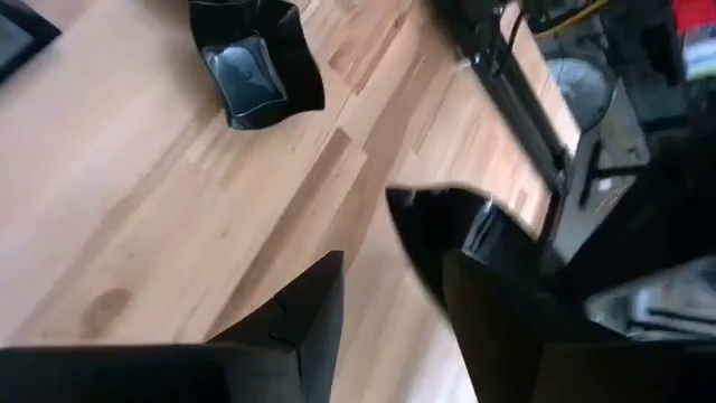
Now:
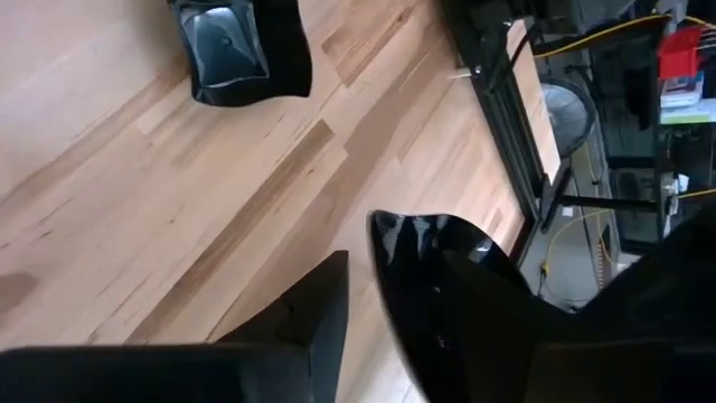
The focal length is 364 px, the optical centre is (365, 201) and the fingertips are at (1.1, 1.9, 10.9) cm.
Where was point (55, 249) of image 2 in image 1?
[139, 266]
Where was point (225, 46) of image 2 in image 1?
[246, 79]
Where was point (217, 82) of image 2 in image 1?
[244, 110]
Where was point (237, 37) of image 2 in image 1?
[253, 71]
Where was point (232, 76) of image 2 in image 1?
[255, 103]
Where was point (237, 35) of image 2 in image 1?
[253, 69]
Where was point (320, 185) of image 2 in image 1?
[347, 186]
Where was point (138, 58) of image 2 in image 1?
[179, 102]
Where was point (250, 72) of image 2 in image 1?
[269, 97]
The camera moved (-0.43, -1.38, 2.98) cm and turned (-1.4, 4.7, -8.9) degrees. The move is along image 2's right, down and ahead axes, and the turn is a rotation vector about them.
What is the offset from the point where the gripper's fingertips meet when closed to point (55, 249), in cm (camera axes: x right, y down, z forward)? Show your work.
Same point in image 1: (139, 266)
Lens distortion: small
With the camera's turn undone = (139, 266) rotated by (1.4, -4.7, 8.9) degrees = (89, 220)
Disparity in x = 89 - 55 = 34 px
Pixels from centre = 89 - 365 = -276 px
Depth = (focal length · move right - pixels from centre · move ahead) / disparity = (364 · (-0.43) - (-276) · 2.98) / 34 = (-156.52 - (-822.48)) / 34 = 665.96 / 34 = 19.6 cm
Right of the camera ≈ -17.0 cm
Down from the camera ≈ 2.6 cm
From the fingertips = (right, down, depth) - fingertips = (-17.0, 2.6, 19.6) - (1.1, 1.9, 10.9) = (-18.1, 0.7, 8.7) cm
Between the fingers? no
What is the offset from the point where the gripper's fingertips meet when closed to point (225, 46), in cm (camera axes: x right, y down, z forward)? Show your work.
Same point in image 1: (246, 79)
Lens distortion: small
With the camera's turn undone = (246, 79) rotated by (1.4, -4.7, 8.9) degrees = (233, 45)
Disparity in x = 233 - 225 = 8 px, too small to triangulate
Estimated depth ≈ 22.6 cm
Right of the camera = (x - centre x) · depth / focal length = (225 - 365) · 22.6 / 364 = -8.7 cm
Down from the camera = (y - centre y) · depth / focal length = (46 - 201) · 22.6 / 364 = -9.6 cm
From the fingertips = (right, down, depth) - fingertips = (-8.7, -9.6, 22.6) - (1.1, 1.9, 10.9) = (-9.8, -11.5, 11.7) cm
Between the fingers? no
